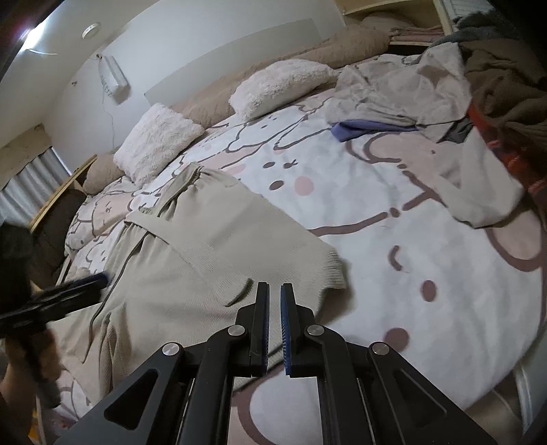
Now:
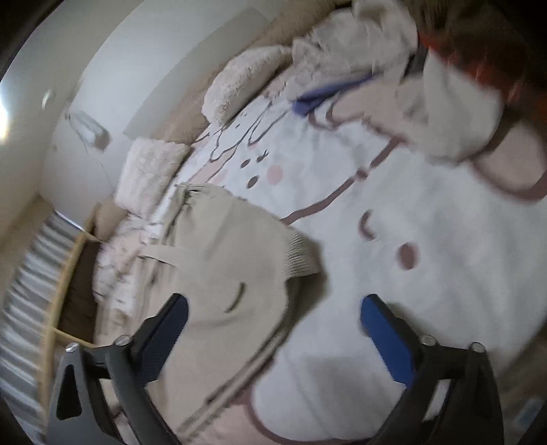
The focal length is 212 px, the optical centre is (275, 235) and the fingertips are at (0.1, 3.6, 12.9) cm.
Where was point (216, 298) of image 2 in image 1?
[216, 288]
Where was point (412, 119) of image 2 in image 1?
[447, 180]
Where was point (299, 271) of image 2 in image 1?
[334, 283]
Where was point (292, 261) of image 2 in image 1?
[329, 273]
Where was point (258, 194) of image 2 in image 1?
[281, 199]
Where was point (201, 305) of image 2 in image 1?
[195, 291]
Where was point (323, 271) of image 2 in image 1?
[349, 288]
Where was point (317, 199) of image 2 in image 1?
[347, 221]
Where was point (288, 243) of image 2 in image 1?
[325, 255]
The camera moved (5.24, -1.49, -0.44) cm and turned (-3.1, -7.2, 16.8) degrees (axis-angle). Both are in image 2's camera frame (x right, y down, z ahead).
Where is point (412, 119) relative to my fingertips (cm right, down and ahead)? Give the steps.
Same point in image 1: (447, 180)
Lens distortion: too large to triangulate
Estimated depth ≈ 14.2 cm
Right of the camera ≈ 12.5 cm
Down from the camera ≈ -10.6 cm
Offset = (right, down, depth) − fingertips = (12.5, -10.6, 14.2) − (0.1, 3.6, 12.9) = (12.4, -14.2, 1.3) cm
If I closed now, would that point be between the fingertips? no
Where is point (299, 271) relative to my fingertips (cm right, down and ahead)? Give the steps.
Same point in image 1: (334, 283)
Lens distortion: small
With the camera's turn undone = (334, 283) rotated by (3.1, 7.2, -16.8) degrees = (373, 249)
Shift in x = 373 − 299 = 74 px
Pixels from centre = 373 − 275 = 98 px
Depth = (focal length × move right − pixels from centre × move ahead) / shift = (212 × 5.24 − 98 × (-0.44)) / 74 = (1110.88 − (-43.12)) / 74 = 1154 / 74 = 15.6 cm
Right of the camera = (x − centre x) × depth / focal length = (299 − 275) × 15.6 / 212 = 1.8 cm
Down from the camera = (y − centre y) × depth / focal length = (271 − 235) × 15.6 / 212 = 2.6 cm
Offset = (right, down, depth) − fingertips = (1.8, 2.6, 15.6) − (0.1, 3.6, 12.9) = (1.7, -1.0, 2.7) cm
If I closed now, would that point be between the fingertips? no
